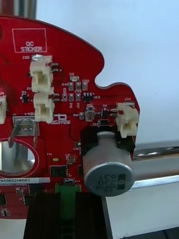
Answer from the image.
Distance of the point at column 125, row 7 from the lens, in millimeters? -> approx. 223 millimeters
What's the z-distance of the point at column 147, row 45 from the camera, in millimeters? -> approx. 249 millimeters
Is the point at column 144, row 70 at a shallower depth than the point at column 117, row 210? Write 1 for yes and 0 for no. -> 1
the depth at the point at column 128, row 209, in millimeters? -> approx. 362 millimeters
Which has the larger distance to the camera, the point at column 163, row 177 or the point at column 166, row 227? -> the point at column 166, row 227
